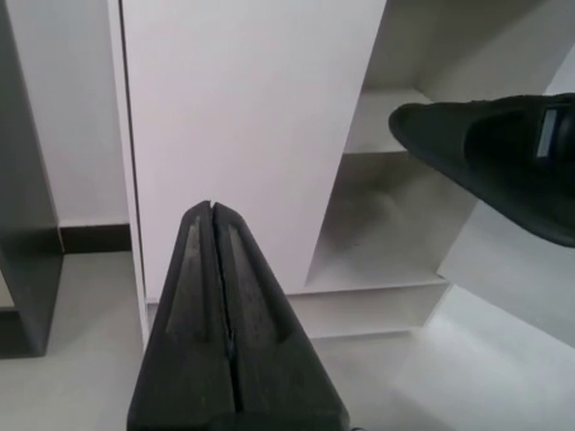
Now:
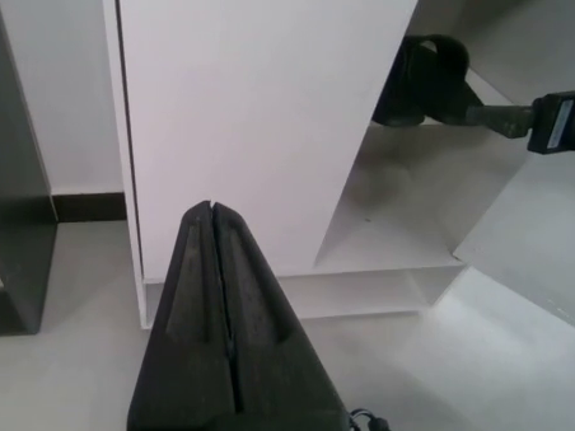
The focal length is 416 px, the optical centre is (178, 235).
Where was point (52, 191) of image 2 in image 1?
[60, 223]
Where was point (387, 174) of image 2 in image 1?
[372, 203]
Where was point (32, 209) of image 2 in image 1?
[41, 238]
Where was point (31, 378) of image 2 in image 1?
[36, 398]
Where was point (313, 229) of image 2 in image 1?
[302, 247]
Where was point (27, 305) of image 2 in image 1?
[35, 326]
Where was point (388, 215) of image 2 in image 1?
[375, 239]
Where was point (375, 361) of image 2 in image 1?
[371, 380]
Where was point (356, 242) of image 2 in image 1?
[345, 263]
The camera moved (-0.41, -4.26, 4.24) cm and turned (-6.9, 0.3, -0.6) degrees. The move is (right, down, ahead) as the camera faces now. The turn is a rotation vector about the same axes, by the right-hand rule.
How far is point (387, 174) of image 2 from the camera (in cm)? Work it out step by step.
Same point in image 1: (372, 203)
Lens distortion: small
With the camera's turn undone = (372, 203) rotated by (6.9, -0.3, 0.6) degrees = (373, 154)
Disparity in y = 154 - 174 = -20 px
Pixels from centre = 154 - 235 = -81 px
Depth = (focal length * move down - pixels from centre * move ahead) / disparity = (416 * (-4.26) - (-81) * 4.24) / (-20) = (-1772.16 - (-343.44)) / (-20) = -1428.72 / (-20) = 71.4 cm
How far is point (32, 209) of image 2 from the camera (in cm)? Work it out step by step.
Same point in image 1: (41, 238)
Lens distortion: small
With the camera's turn undone = (41, 238) rotated by (6.9, -0.3, 0.6) degrees = (38, 186)
Disparity in y = 186 - 209 = -23 px
Pixels from centre = 186 - 235 = -49 px
Depth = (focal length * move down - pixels from centre * move ahead) / disparity = (416 * (-4.26) - (-49) * 4.24) / (-23) = (-1772.16 - (-207.76)) / (-23) = -1564.4 / (-23) = 68.0 cm
